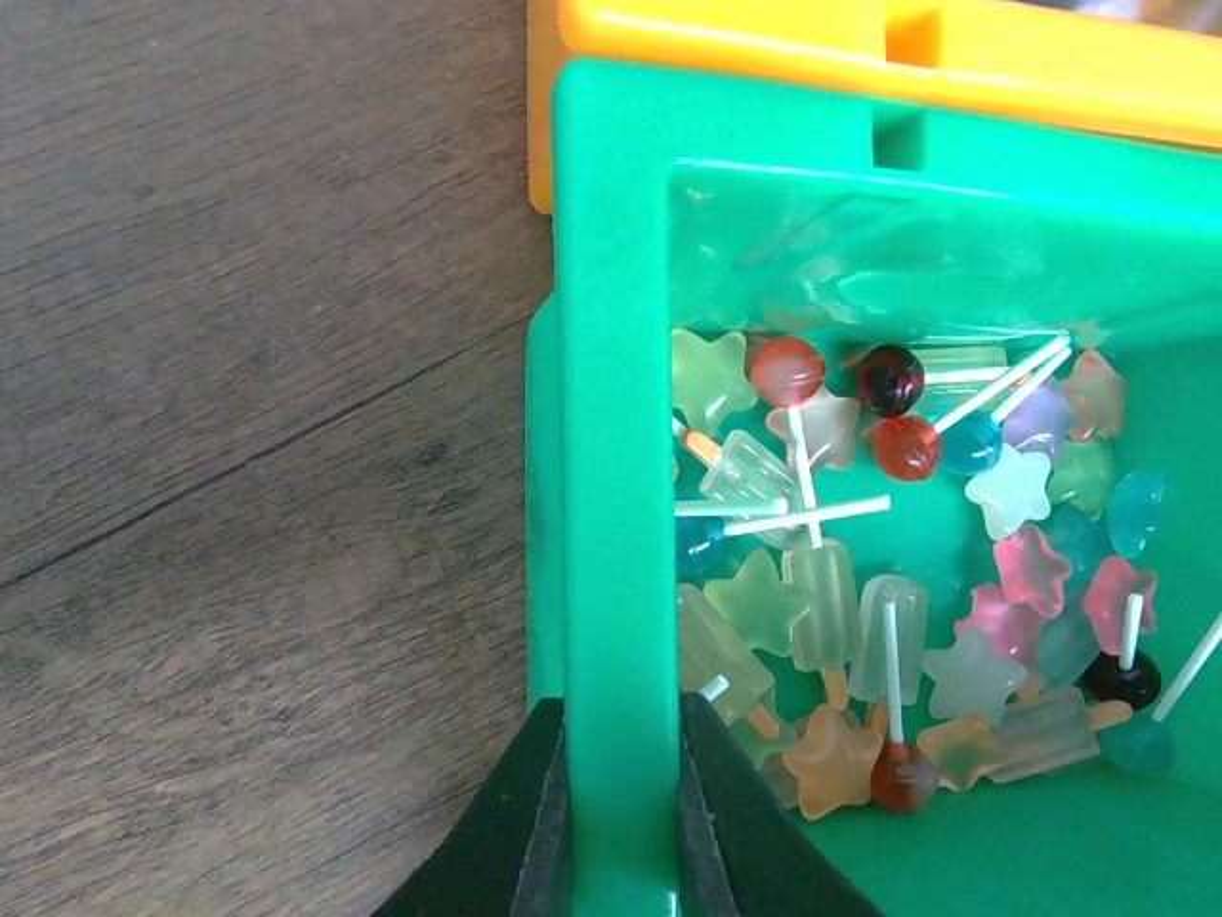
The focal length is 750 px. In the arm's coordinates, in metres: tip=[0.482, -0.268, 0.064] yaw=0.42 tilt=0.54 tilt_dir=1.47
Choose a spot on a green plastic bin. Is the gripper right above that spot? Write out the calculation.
Green plastic bin: pixel (722, 201)
Where the gripper would land: (623, 737)
Error right in the image ≈ 0.007 m
Error up in the image ≈ 0.063 m
Image right, in the arm's axes = (cos(yaw), sin(yaw)) = (cos(0.42), sin(0.42)) = (0.913, 0.408)
Image up, in the arm's axes = (-sin(yaw), cos(yaw)) = (-0.408, 0.913)
Move = error right × image right + error up × image up = 0.007 × (0.913, 0.408) + 0.063 × (-0.408, 0.913) = (-0.019, 0.060) m
Goal = tip + move = (0.482, -0.268) + (-0.019, 0.060) = (0.463, -0.208) m
Length of the move = √((-0.019)² + 0.060²) = 0.063 m
Lined up (within 0.02 m)? 0.063 ≥ 0.02, so no
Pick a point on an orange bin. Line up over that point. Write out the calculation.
Orange bin: pixel (1037, 65)
Where the gripper would land: (623, 737)
Error right in the image ≈ 0.041 m
Error up in the image ≈ 0.076 m
Image right, in the arm's axes = (cos(yaw), sin(yaw)) = (cos(0.42), sin(0.42)) = (0.913, 0.408)
Image up, in the arm's axes = (-sin(yaw), cos(yaw)) = (-0.408, 0.913)
Move = error right × image right + error up × image up = 0.041 × (0.913, 0.408) + 0.076 × (-0.408, 0.913) = (0.006, 0.086) m
Goal = tip + move = (0.482, -0.268) + (0.006, 0.086) = (0.488, -0.182) m
Length of the move = √(0.006² + 0.086²) = 0.086 m
Already lined up (within 0.02 m)? 0.086 ≥ 0.02, so no
